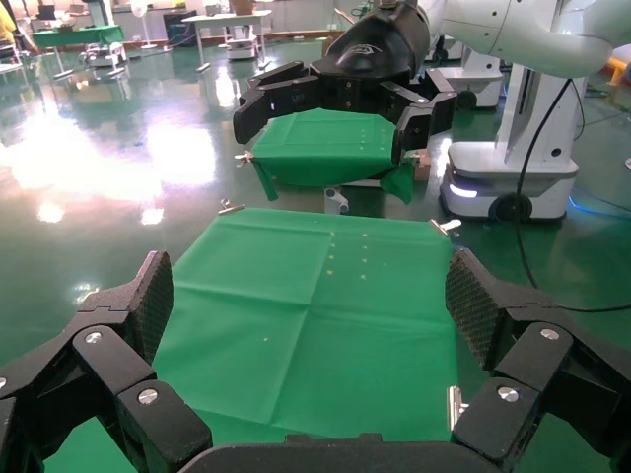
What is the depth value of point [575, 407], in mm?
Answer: about 106 millimeters
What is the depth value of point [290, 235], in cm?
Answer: about 102 centimeters
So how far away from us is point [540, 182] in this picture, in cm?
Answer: about 211 centimeters
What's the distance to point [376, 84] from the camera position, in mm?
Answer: about 300 millimeters
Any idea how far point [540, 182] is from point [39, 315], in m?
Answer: about 2.31 meters
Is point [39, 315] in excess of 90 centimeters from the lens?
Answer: yes
